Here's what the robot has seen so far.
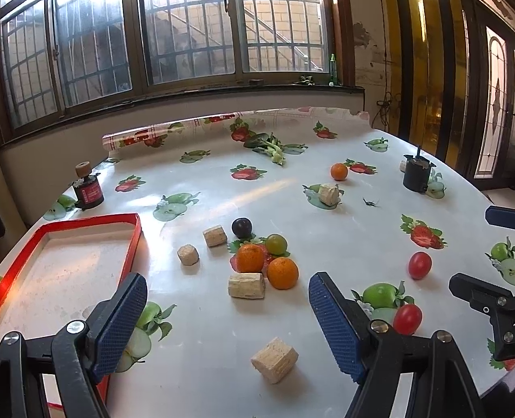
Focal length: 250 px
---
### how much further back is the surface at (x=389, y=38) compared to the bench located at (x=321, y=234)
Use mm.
Estimated 821 mm.

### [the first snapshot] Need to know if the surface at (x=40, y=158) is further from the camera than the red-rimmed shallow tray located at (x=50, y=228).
yes

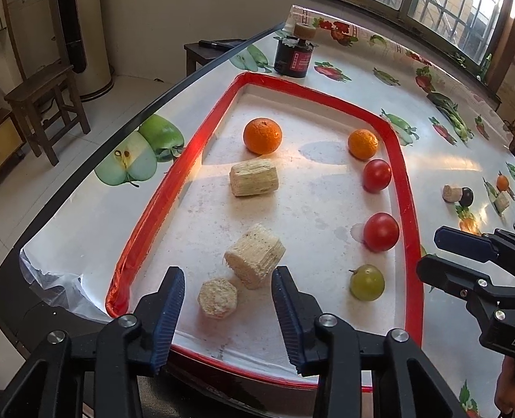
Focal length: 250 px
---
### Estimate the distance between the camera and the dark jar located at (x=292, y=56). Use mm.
337 mm or so.

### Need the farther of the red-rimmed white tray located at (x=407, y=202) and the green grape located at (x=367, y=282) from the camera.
The red-rimmed white tray is the more distant one.

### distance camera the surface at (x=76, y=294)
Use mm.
The camera is 120 mm from the surface at (x=76, y=294).

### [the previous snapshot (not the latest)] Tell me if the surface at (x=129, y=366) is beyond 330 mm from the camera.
no

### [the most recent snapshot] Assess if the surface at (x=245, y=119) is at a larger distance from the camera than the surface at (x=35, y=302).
yes

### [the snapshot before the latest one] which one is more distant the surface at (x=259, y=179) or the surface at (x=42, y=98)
The surface at (x=42, y=98) lies farther out.

